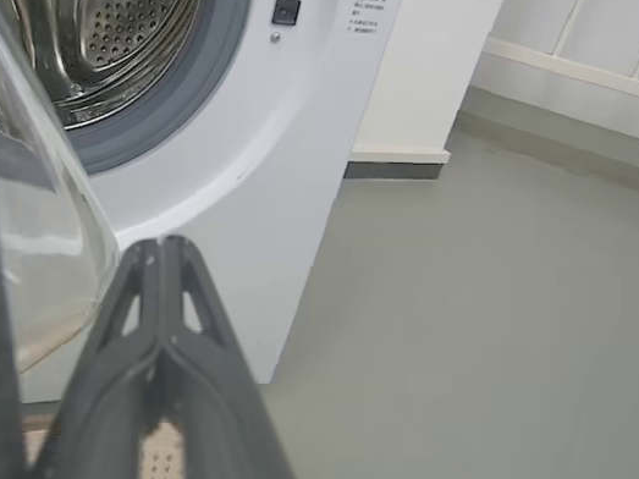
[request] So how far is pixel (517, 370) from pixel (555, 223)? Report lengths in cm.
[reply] about 58.8 centimeters
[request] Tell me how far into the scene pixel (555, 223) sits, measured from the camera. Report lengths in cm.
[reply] about 148.7 centimeters
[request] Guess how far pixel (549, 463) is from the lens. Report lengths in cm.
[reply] about 85.5 centimeters
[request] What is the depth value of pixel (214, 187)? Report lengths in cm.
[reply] about 57.4 centimeters
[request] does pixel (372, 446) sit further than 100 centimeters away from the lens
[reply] no
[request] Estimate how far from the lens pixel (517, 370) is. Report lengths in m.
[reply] about 0.996 meters
